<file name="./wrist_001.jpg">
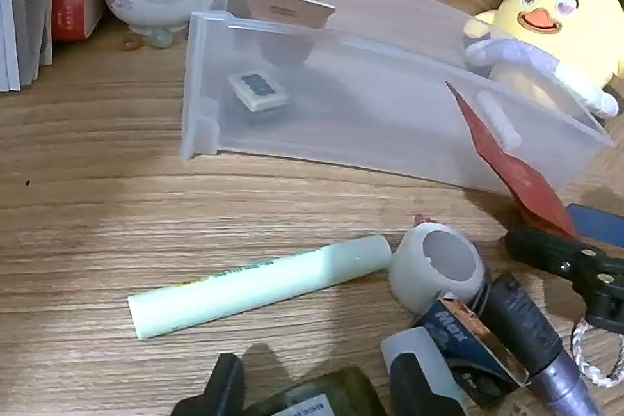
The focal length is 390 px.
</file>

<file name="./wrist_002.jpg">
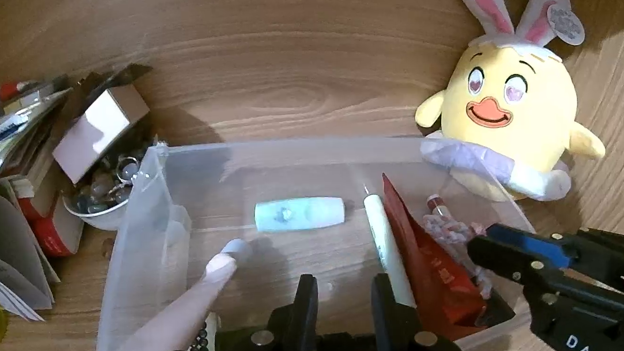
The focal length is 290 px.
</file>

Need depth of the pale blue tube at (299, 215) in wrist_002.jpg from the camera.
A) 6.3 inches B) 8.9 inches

B)

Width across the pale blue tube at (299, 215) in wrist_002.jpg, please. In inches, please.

1.0 inches.

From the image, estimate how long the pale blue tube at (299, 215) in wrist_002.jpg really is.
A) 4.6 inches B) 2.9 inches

B)

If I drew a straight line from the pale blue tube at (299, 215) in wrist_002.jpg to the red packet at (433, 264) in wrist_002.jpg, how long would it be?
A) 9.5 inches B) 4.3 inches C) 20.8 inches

B)

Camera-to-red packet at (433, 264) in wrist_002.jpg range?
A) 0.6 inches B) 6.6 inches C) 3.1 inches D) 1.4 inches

B)

